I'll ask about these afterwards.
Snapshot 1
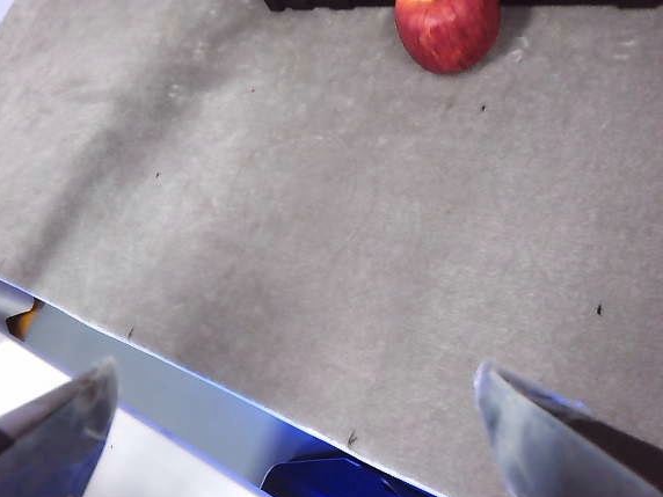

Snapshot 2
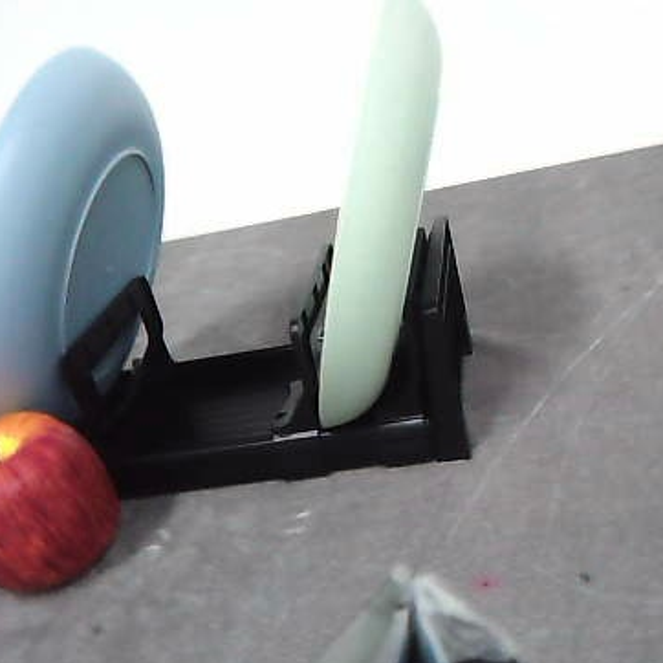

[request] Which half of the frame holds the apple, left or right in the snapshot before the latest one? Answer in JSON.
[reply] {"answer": "right"}
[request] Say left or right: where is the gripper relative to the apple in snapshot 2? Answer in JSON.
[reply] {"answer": "right"}
